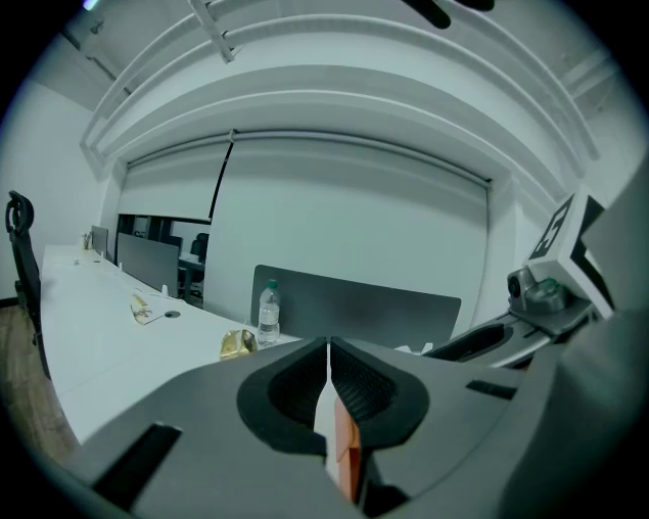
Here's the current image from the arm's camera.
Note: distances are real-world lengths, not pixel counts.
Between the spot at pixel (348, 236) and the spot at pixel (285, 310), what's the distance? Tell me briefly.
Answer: Best guess: 0.455 meters.
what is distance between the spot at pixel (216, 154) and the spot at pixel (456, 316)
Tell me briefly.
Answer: I'd say 1.600 meters.
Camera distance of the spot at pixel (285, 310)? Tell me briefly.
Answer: That's 0.515 meters.
